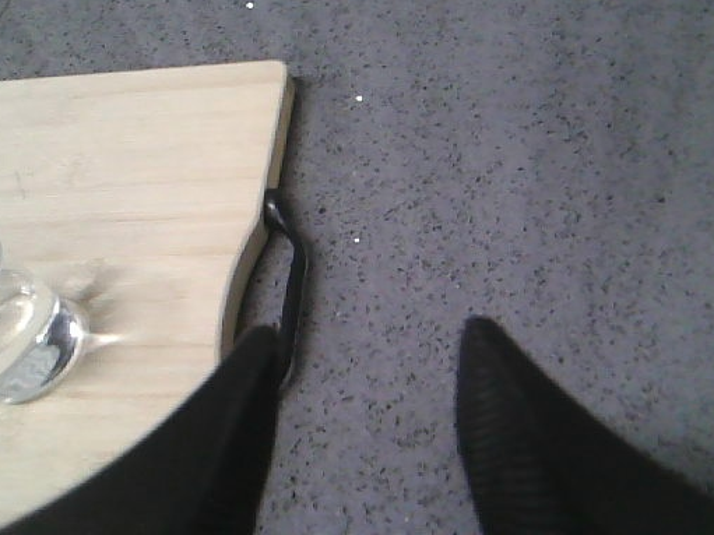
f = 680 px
What is the projected distance from the fingertips to the black strap handle near [296, 281] along the approach direction?
(A) 15.5 centimeters (B) 33.6 centimeters
(A) 15.5 centimeters
Which way, and how far, should the hand shift sideways to be centered on the black strap handle near [296, 281]?
(A) 3.1 centimeters to the left (B) 3.1 centimeters to the right
(A) 3.1 centimeters to the left
